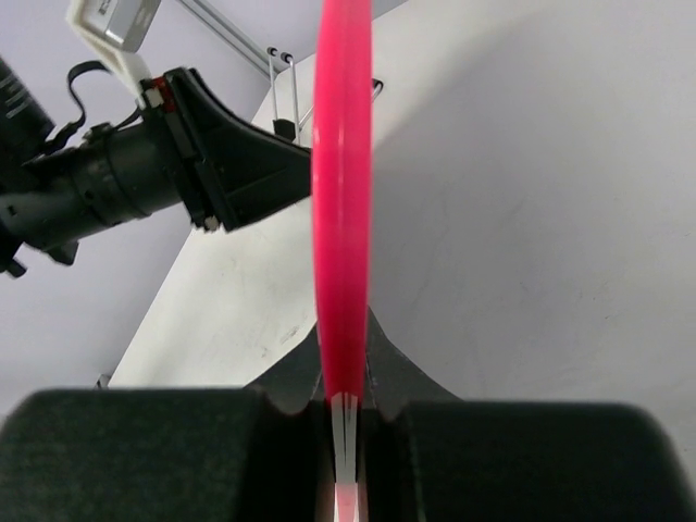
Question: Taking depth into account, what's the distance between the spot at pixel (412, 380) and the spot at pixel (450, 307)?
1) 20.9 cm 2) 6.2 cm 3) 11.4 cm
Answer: 1)

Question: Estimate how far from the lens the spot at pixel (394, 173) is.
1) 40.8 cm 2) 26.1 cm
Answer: 1)

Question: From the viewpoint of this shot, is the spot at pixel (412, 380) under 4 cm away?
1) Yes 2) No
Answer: 2)

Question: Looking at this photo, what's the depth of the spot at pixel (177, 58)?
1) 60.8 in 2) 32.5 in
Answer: 2)

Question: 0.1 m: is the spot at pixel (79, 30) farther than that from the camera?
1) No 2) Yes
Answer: 2)

